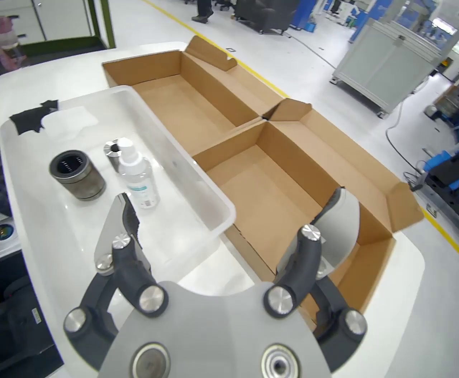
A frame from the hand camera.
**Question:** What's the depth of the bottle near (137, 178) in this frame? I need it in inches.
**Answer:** 8

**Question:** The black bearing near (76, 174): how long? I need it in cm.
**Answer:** 8

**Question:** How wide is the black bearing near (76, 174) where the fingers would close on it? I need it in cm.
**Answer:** 5

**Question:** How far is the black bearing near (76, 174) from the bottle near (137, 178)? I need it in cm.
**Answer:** 9

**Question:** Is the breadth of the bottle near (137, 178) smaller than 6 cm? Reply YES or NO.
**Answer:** YES

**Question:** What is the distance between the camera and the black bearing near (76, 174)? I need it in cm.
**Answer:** 23

